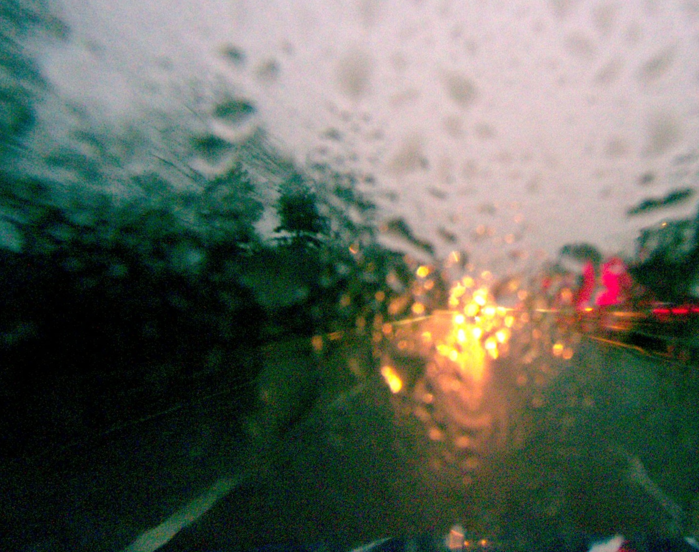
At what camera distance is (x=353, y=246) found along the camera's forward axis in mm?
57880

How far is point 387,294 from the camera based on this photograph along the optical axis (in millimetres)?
72936

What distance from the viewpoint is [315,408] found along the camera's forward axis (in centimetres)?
816

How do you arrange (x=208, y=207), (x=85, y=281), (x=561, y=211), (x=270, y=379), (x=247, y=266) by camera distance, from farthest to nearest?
1. (x=247, y=266)
2. (x=85, y=281)
3. (x=208, y=207)
4. (x=561, y=211)
5. (x=270, y=379)

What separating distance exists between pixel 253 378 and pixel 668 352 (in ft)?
39.0

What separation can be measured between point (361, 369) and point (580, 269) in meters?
12.8

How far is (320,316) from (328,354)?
27.2 meters

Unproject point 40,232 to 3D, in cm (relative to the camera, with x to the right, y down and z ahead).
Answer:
(-2516, -336, 4625)

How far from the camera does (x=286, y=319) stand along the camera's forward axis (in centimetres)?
3488

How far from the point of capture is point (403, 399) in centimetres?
820

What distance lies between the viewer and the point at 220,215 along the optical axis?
30.2m

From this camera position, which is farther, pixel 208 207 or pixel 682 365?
pixel 208 207

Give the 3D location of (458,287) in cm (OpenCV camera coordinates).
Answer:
(100, 10, 400)

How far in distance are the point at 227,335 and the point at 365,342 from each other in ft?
29.9

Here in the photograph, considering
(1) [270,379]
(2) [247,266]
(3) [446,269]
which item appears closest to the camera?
(3) [446,269]

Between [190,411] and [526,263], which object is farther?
[526,263]

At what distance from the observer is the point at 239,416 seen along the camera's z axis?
824 centimetres

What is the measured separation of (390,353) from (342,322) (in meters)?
26.7

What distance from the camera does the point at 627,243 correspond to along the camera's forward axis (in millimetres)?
18563

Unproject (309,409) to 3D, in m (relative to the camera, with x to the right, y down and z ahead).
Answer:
(-0.66, 2.37, 8.19)

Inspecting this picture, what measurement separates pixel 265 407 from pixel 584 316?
20.9 meters

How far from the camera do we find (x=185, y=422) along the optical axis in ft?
27.6

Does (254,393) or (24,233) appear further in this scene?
(24,233)
